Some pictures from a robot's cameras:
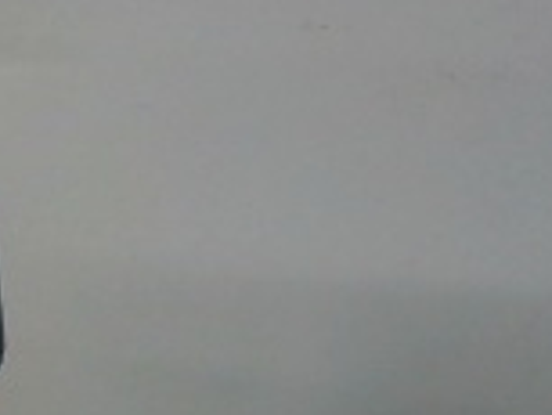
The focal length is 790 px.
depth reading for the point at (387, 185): 22 cm
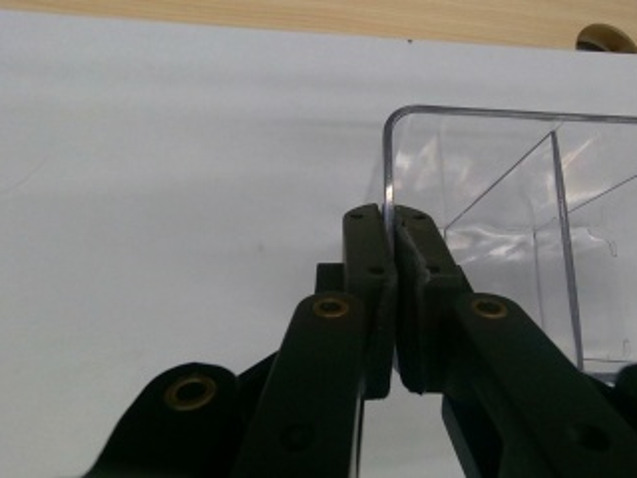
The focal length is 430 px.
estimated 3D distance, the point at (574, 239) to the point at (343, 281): 17 cm
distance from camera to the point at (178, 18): 23 cm
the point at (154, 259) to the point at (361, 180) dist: 10 cm
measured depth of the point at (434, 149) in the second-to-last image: 22 cm
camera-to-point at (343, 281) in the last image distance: 9 cm
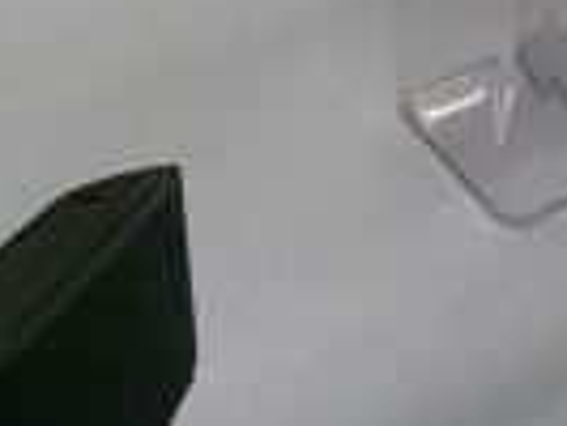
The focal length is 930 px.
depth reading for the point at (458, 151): 24 cm
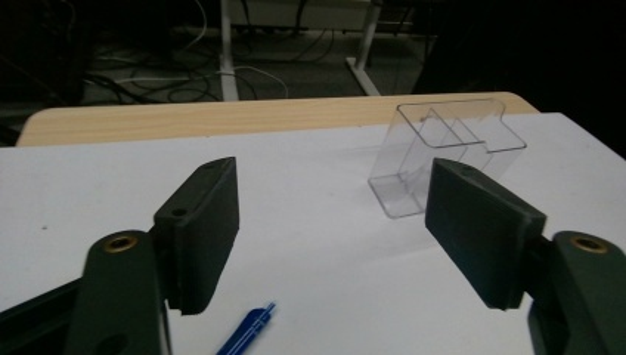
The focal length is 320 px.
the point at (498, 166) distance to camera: 29 cm
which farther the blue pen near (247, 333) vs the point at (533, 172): The point at (533, 172)
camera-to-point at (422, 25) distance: 229 cm
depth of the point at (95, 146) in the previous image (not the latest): 28 cm
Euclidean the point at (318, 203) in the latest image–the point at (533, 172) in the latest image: 31 cm
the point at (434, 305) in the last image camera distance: 28 cm
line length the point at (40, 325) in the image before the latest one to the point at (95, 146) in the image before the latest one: 20 cm
